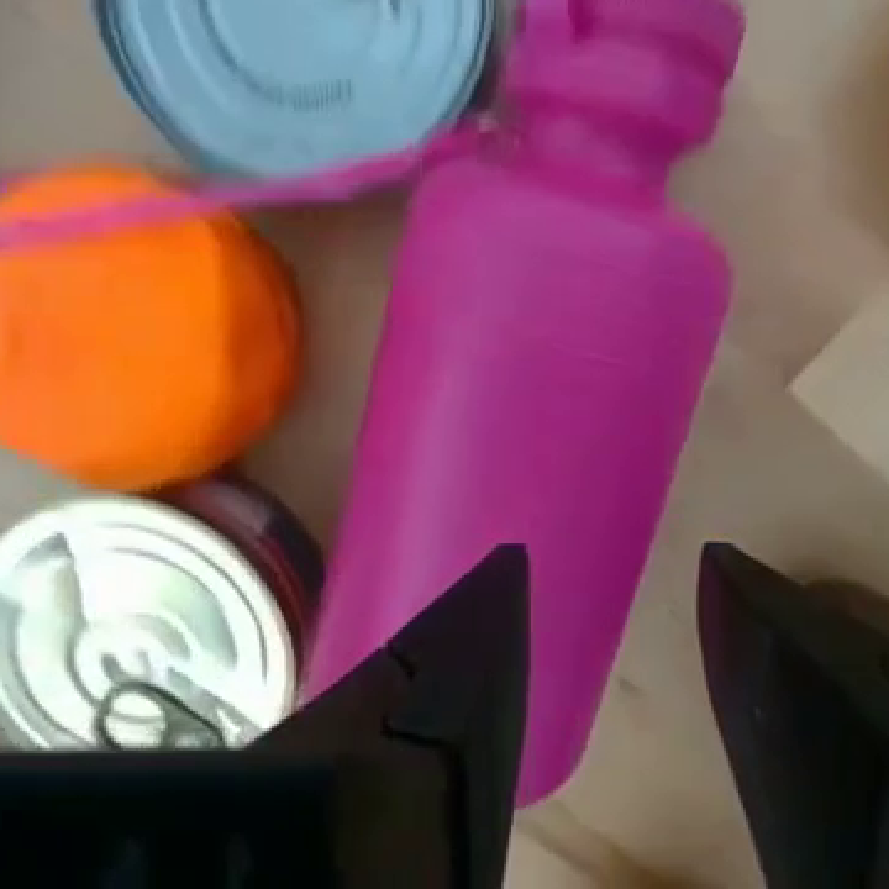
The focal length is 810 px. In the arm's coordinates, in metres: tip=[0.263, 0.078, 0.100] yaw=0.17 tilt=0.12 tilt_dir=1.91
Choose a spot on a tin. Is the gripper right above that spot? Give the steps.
Tin: pixel (119, 628)
Where the gripper would land: (604, 470)
Offset right in the image ≈ -0.115 m
Offset up in the image ≈ -0.047 m
Image right, in the arm's axes = (cos(yaw), sin(yaw)) = (cos(0.17), sin(0.17)) = (0.986, 0.169)
Image up, in the arm's axes = (-sin(yaw), cos(yaw)) = (-0.169, 0.986)
Move = offset right × image right + offset up × image up = -0.115 × (0.986, 0.169) + (-0.047) × (-0.169, 0.986) = (-0.105, -0.066) m
Target = tip + move = (0.263, 0.078) + (-0.105, -0.066) = (0.158, 0.012) m
Length of the move = √((-0.105)² + (-0.066)²) = 0.124 m
Lined up (within 0.02 m)? 0.124 ≥ 0.02, so no
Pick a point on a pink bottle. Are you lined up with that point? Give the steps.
Pink bottle: pixel (551, 346)
Where the gripper would land: (604, 470)
Offset right in the image ≈ -0.010 m
Offset up in the image ≈ 0.025 m
Image right, in the arm's axes = (cos(yaw), sin(yaw)) = (cos(0.17), sin(0.17)) = (0.986, 0.169)
Image up, in the arm's axes = (-sin(yaw), cos(yaw)) = (-0.169, 0.986)
Move = offset right × image right + offset up × image up = -0.010 × (0.986, 0.169) + 0.025 × (-0.169, 0.986) = (-0.014, 0.023) m
Target = tip + move = (0.263, 0.078) + (-0.014, 0.023) = (0.249, 0.101) m
Length of the move = √((-0.014)² + 0.023²) = 0.027 m
Lined up (within 0.02 m)? 0.027 ≥ 0.02, so no
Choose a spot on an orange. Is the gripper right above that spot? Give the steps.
Orange: pixel (119, 322)
Where the gripper would land: (604, 470)
Offset right in the image ≈ -0.098 m
Offset up in the image ≈ 0.028 m
Image right, in the arm's axes = (cos(yaw), sin(yaw)) = (cos(0.17), sin(0.17)) = (0.986, 0.169)
Image up, in the arm's axes = (-sin(yaw), cos(yaw)) = (-0.169, 0.986)
Move = offset right × image right + offset up × image up = -0.098 × (0.986, 0.169) + 0.028 × (-0.169, 0.986) = (-0.101, 0.011) m
Target = tip + move = (0.263, 0.078) + (-0.101, 0.011) = (0.162, 0.089) m
Length of the move = √((-0.101)² + 0.011²) = 0.102 m
Lined up (within 0.02 m)? 0.102 ≥ 0.02, so no
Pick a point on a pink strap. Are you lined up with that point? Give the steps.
Pink strap: pixel (8, 201)
Where the gripper would land: (604, 470)
Offset right in the image ≈ -0.121 m
Offset up in the image ≈ 0.052 m
Image right, in the arm's axes = (cos(yaw), sin(yaw)) = (cos(0.17), sin(0.17)) = (0.986, 0.169)
Image up, in the arm's axes = (-sin(yaw), cos(yaw)) = (-0.169, 0.986)
Move = offset right × image right + offset up × image up = -0.121 × (0.986, 0.169) + 0.052 × (-0.169, 0.986) = (-0.128, 0.031) m
Target = tip + move = (0.263, 0.078) + (-0.128, 0.031) = (0.135, 0.109) m
Length of the move = √((-0.128)² + 0.031²) = 0.132 m
Lined up (within 0.02 m)? 0.132 ≥ 0.02, so no
